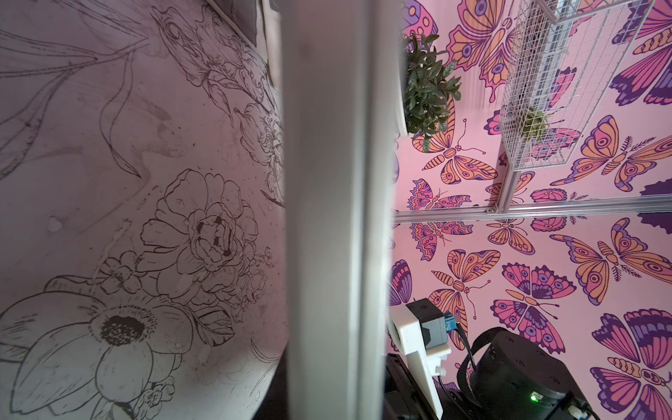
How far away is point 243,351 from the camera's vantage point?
0.215 metres

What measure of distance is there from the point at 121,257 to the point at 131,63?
11.5 centimetres

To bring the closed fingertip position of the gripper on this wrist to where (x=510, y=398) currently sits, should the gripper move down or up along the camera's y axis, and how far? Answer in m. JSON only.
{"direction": "down", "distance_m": 0.116}

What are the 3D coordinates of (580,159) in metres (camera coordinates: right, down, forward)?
(0.666, -0.113, 0.613)

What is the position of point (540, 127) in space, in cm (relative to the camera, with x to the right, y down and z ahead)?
(35.6, -12.0, 38.8)

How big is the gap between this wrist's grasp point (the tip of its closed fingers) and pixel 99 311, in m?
0.127

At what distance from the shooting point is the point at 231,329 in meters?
0.206

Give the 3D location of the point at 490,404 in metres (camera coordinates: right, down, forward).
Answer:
(0.162, 0.182, 0.230)

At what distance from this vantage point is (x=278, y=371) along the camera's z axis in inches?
2.85

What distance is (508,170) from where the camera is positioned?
0.658 metres

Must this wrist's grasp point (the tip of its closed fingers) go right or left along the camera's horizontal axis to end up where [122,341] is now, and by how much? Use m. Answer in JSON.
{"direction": "left", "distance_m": 0.117}

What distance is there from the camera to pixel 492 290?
2.333ft

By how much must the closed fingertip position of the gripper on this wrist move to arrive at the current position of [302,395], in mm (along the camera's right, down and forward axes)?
(-5, -9, -40)

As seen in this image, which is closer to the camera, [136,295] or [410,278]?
[136,295]

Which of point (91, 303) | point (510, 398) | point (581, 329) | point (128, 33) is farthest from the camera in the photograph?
point (581, 329)

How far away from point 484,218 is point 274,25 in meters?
0.849

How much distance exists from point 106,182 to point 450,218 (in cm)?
93.2

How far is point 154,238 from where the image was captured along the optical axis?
15.5 centimetres

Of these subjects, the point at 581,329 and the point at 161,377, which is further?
the point at 581,329

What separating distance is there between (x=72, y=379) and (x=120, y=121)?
131 mm

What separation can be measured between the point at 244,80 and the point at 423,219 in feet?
2.665

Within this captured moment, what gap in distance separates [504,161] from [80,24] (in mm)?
833

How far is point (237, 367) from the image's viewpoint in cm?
20.9

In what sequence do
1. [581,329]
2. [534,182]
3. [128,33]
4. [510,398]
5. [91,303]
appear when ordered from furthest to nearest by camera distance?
1. [534,182]
2. [581,329]
3. [510,398]
4. [128,33]
5. [91,303]

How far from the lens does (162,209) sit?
16.1 centimetres

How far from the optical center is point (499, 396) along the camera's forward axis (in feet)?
0.738

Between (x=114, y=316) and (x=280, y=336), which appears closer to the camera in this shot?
(x=114, y=316)
